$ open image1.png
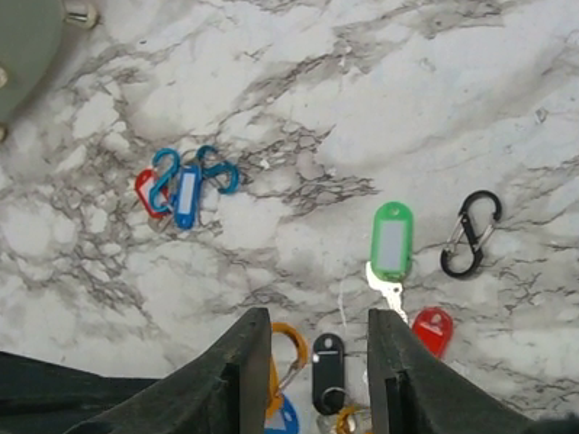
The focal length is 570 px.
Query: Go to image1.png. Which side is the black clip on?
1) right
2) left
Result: 1
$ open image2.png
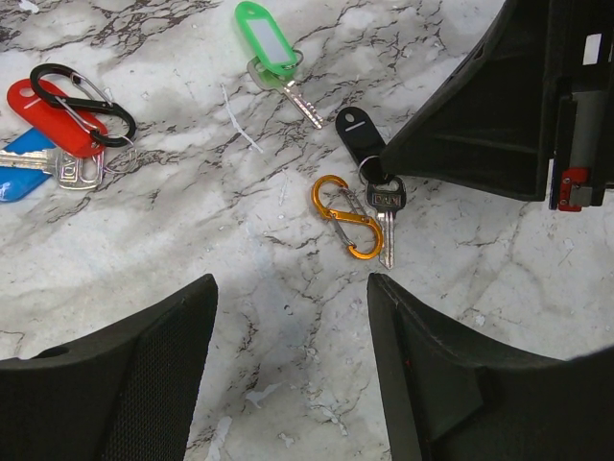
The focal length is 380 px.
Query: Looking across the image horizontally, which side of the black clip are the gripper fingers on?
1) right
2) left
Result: 1
